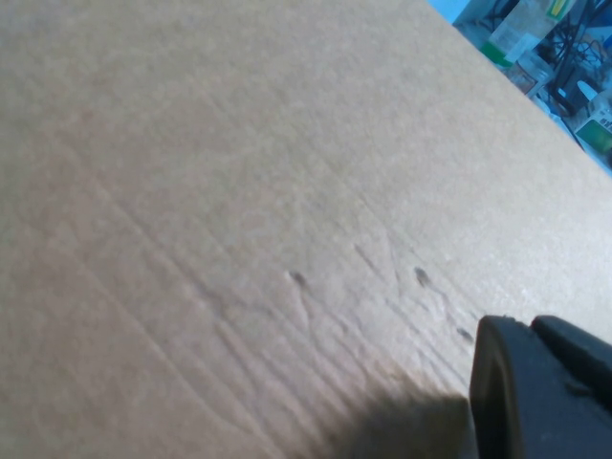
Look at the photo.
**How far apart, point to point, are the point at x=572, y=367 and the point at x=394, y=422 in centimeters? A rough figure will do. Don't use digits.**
three centimetres

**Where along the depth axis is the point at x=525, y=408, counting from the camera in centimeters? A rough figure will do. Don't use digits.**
eight centimetres

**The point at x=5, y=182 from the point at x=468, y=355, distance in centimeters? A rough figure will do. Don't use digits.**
ten centimetres

